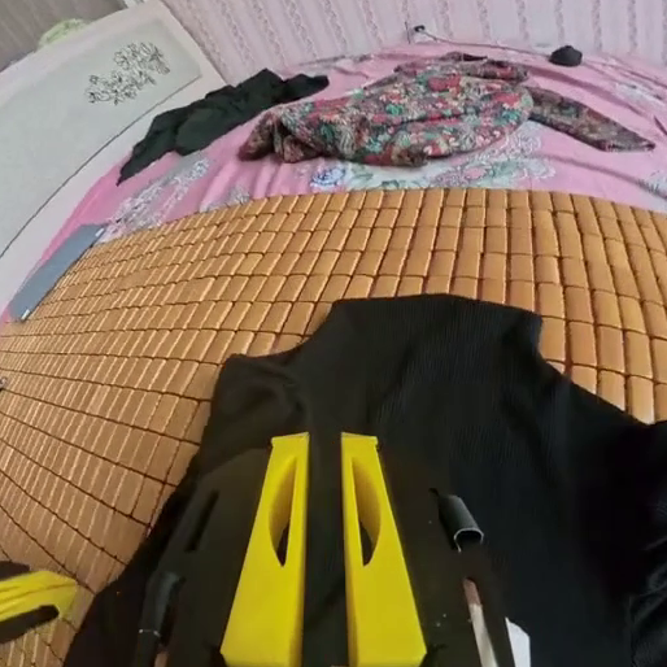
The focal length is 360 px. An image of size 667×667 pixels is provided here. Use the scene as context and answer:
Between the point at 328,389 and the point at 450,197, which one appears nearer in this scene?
the point at 328,389

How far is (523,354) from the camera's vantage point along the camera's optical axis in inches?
9.48

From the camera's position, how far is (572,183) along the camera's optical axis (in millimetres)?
378

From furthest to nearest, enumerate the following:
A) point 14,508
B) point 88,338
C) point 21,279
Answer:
point 21,279, point 88,338, point 14,508

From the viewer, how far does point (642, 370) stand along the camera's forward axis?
0.218 metres

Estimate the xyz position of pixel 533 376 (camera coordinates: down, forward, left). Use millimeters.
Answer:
(23, 230, -139)

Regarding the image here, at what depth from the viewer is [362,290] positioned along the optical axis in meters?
0.346

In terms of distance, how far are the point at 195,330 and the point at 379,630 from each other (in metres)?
0.370

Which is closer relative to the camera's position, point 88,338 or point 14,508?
point 14,508

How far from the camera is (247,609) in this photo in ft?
0.173

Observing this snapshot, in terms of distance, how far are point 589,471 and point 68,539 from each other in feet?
1.486

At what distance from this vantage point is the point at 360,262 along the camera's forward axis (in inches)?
14.69

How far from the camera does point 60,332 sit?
52.2 centimetres

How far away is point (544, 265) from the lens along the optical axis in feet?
1.002

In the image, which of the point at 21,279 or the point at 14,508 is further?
the point at 21,279

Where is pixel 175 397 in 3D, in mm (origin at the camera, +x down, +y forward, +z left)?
(56, 325, 151)

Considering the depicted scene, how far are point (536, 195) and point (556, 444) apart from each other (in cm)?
30.0

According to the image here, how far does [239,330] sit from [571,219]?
0.360m

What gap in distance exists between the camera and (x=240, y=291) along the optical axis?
1.314ft

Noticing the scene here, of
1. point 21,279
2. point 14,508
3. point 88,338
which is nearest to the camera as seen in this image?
point 14,508

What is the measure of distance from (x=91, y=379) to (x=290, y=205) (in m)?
0.339

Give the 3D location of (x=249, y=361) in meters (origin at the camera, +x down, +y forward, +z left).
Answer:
(0.022, 0.299, 0.070)

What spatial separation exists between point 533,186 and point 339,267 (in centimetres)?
25.7
